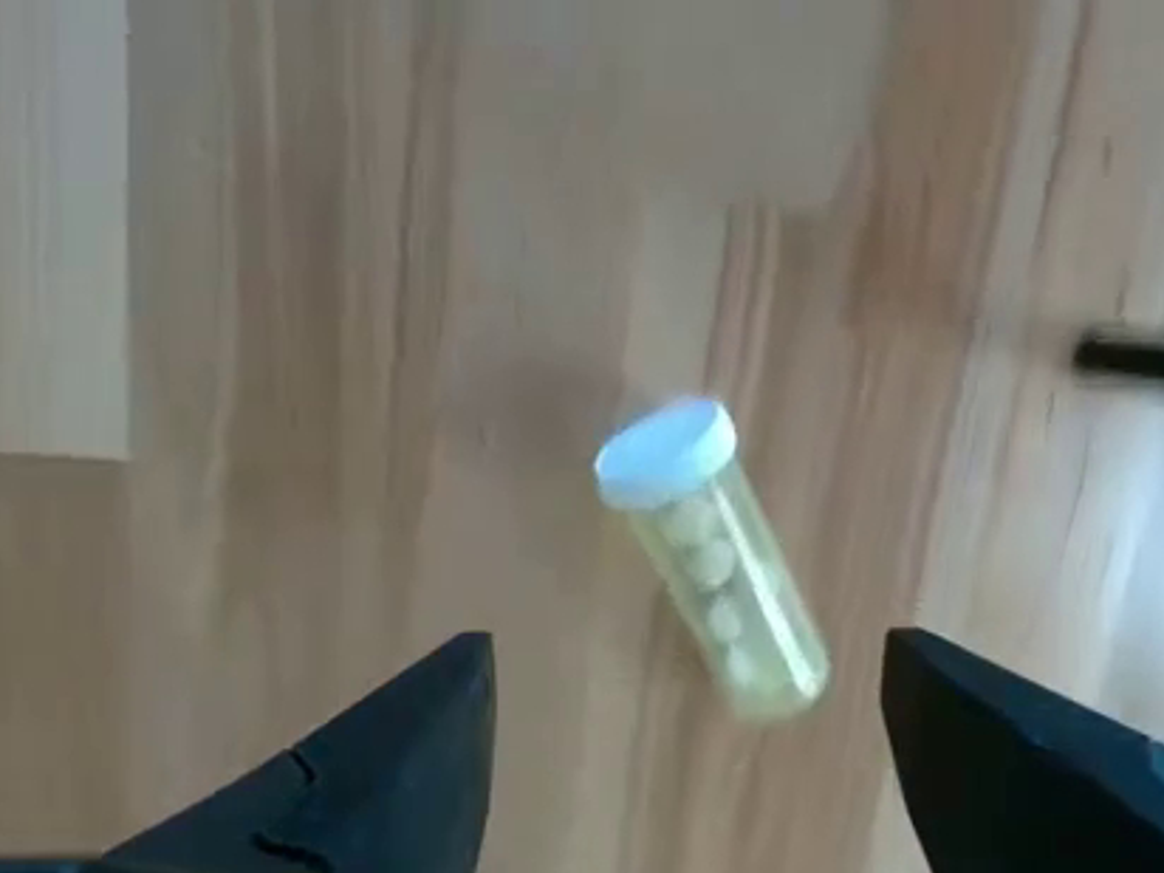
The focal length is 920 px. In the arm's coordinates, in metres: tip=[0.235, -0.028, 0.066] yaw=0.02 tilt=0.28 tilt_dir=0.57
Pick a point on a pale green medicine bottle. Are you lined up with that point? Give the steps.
Pale green medicine bottle: pixel (665, 467)
Going straight down, the gripper lands at: (575, 517)
Error right in the image ≈ 0.015 m
Error up in the image ≈ 0.012 m
Image right, in the arm's axes = (cos(yaw), sin(yaw)) = (cos(0.02), sin(0.02)) = (1.000, 0.020)
Image up, in the arm's axes = (-sin(yaw), cos(yaw)) = (-0.020, 1.000)
Move = error right * image right + error up * image up = 0.015 * (1.000, 0.020) + 0.012 * (-0.020, 1.000) = (0.015, 0.012) m
Goal = tip + move = (0.235, -0.028) + (0.015, 0.012) = (0.250, -0.016) m
Length of the move = sqrt(0.015^2 + 0.012^2) = 0.019 m
Lined up (within 0.02 m)? 0.019 < 0.02, so yes
